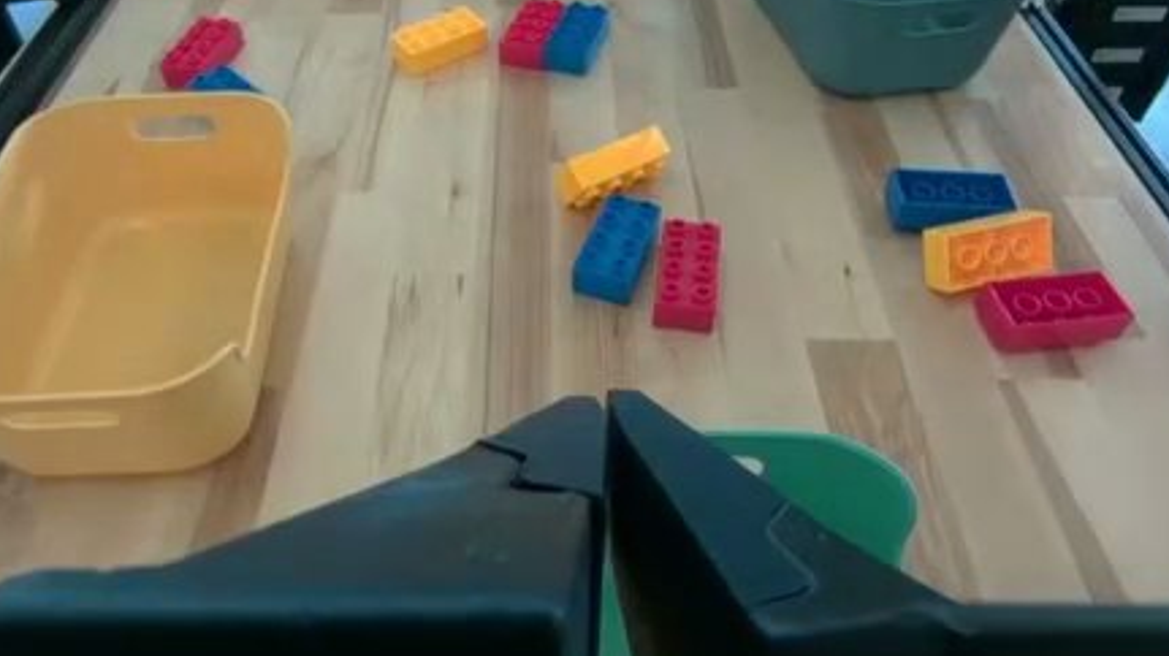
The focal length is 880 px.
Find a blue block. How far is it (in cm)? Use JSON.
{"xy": [934, 199], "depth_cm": 48.8}
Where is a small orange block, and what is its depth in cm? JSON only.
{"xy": [994, 248], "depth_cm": 46.1}
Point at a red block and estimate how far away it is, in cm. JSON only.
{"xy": [687, 296], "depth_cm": 44.7}
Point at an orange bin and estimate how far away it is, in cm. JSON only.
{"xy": [80, 342], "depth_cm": 45.1}
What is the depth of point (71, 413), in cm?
34.8
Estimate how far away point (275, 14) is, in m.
0.68
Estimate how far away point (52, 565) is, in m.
0.37
